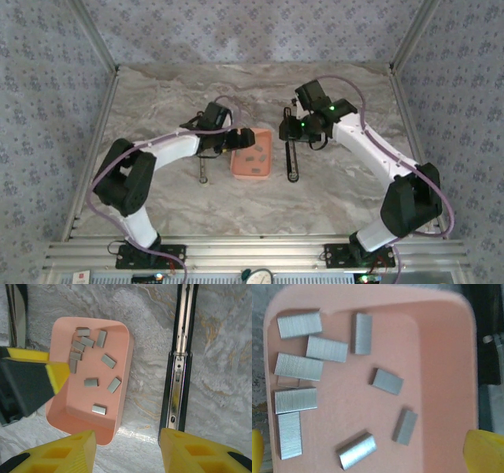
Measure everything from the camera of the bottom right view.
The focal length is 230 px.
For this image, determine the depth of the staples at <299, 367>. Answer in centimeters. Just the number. 13.3
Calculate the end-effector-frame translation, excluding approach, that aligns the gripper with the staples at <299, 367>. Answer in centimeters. 3.6 to the left and 0.9 up
